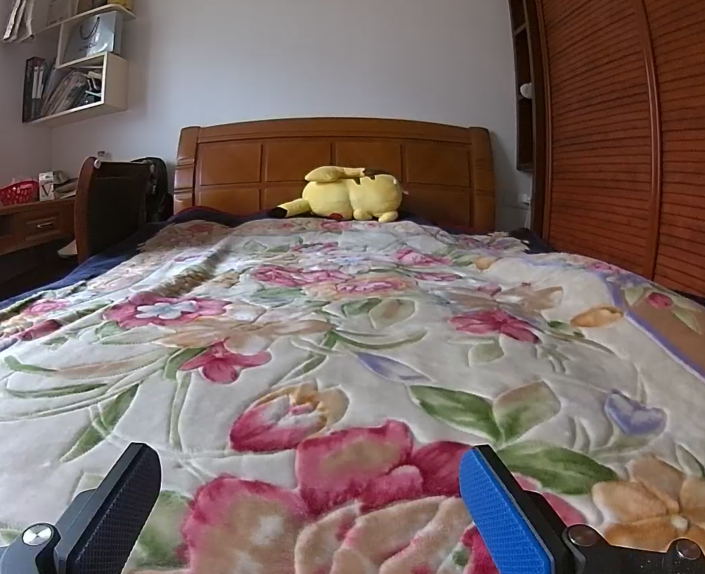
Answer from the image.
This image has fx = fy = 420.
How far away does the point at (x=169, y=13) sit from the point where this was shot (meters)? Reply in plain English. The point at (x=169, y=13) is at a depth of 1.607 m.
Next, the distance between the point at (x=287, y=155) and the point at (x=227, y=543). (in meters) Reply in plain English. A straight line from the point at (x=287, y=155) to the point at (x=227, y=543) would be 1.676 m long.
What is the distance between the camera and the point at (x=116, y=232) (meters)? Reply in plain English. Along the camera's viewing axis, the point at (x=116, y=232) is 1.243 m out.
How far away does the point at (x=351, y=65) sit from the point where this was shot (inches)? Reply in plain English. The camera sees the point at (x=351, y=65) at a depth of 66.5 in.
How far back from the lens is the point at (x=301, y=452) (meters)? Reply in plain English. The camera is separated from the point at (x=301, y=452) by 0.292 m.
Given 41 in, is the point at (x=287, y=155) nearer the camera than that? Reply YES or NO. NO
